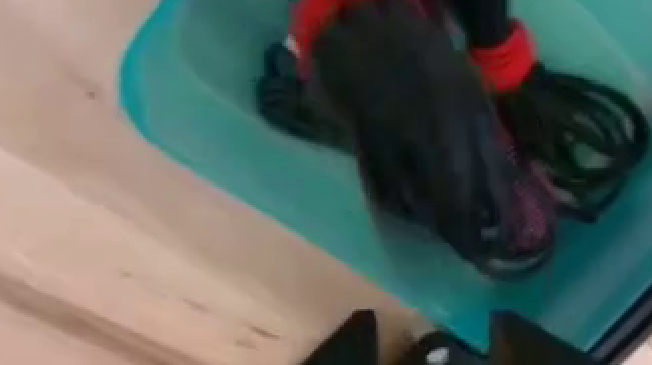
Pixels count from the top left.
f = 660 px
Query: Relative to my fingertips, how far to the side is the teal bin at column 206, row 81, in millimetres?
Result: 73 to the left
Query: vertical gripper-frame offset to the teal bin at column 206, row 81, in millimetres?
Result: 21 up
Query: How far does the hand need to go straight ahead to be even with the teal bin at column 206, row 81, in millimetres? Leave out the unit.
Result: 139
